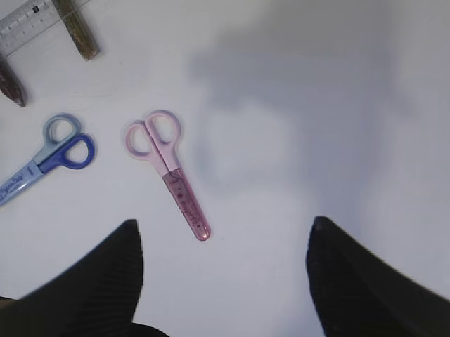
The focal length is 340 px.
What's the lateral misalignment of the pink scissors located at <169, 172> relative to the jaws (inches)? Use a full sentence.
The lateral move that lines the hand up with the pink scissors located at <169, 172> is 1.8 in to the left.
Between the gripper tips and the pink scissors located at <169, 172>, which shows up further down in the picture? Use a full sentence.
In the picture, the gripper tips appear further down.
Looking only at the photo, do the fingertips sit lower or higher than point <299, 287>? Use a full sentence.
In the photo, the fingertips appear higher than point <299, 287>.
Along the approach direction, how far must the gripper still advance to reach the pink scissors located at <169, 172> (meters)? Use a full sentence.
Counting only the direction the gripper points, the pink scissors located at <169, 172> is ahead of the jaw tips by 0.176 m.
